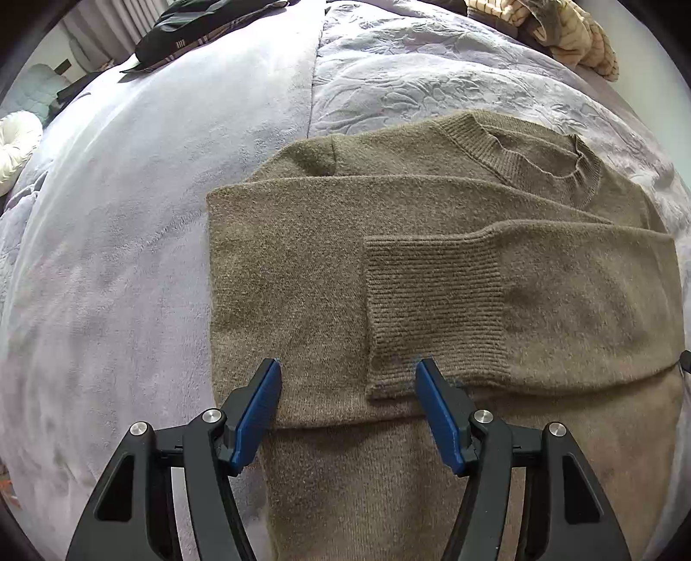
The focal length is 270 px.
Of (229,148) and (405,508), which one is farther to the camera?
(229,148)

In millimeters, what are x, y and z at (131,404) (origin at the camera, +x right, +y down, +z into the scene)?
(-140, 73, 121)

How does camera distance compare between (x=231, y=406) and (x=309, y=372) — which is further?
(x=309, y=372)

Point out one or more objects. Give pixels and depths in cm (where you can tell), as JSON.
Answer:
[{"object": "white round cushion", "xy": [17, 143]}, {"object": "brown knit sweater", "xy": [328, 268], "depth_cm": 13.2}, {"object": "ribbed cuff", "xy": [432, 311], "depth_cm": 12.2}, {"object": "tan striped garment", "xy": [566, 30]}, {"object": "lilac bedspread", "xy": [129, 241], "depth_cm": 15.4}]

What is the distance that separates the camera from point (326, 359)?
121mm

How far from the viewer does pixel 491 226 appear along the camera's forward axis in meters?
0.129

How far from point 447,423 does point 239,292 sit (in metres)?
0.110

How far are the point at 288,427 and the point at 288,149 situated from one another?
0.169 m

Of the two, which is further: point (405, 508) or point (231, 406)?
point (405, 508)

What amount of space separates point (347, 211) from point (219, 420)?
0.383 feet

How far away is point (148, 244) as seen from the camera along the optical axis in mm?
153

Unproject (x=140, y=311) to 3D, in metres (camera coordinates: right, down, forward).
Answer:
(-0.136, 0.013, 0.139)

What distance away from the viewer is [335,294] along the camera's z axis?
129 mm

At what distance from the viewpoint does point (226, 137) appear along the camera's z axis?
0.178 meters

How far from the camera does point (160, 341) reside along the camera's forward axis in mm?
133

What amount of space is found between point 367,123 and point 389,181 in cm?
7.0

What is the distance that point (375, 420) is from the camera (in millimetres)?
112

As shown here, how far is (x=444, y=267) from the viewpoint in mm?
125
